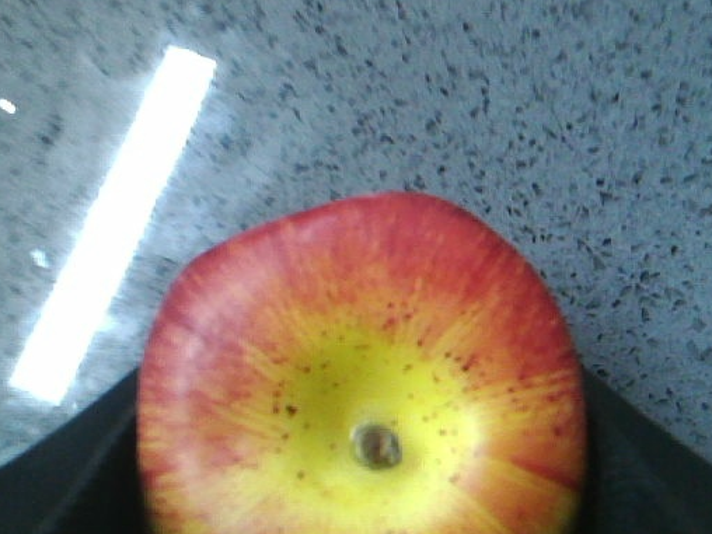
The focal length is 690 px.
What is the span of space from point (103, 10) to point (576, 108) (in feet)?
0.431

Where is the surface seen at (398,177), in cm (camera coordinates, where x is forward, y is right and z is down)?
(17.6, 1.1, -2.3)

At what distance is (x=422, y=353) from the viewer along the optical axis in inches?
3.77

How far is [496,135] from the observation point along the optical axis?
0.573 ft

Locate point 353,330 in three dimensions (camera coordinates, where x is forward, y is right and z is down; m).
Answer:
(0.096, 0.000, 0.009)

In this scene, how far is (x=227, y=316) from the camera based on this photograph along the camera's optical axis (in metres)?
0.096

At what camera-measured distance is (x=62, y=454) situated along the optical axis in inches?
3.58

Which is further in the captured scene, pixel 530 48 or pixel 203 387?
pixel 530 48

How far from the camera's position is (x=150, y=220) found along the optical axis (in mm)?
182

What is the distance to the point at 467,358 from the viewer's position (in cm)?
9.6

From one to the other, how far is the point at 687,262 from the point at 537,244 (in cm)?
3.6

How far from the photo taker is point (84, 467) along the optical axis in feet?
0.291

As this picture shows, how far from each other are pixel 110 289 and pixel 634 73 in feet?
0.475

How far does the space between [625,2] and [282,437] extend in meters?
0.147

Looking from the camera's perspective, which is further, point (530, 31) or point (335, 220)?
point (530, 31)

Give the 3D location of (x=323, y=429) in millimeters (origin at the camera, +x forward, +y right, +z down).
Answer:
(94, -4, 22)

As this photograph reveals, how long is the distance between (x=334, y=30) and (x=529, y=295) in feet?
0.366

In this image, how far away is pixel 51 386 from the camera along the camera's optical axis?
17.9 centimetres

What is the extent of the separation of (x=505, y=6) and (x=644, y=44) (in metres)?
0.037

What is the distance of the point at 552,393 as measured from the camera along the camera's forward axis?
3.80 inches

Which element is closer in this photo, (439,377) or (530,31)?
(439,377)
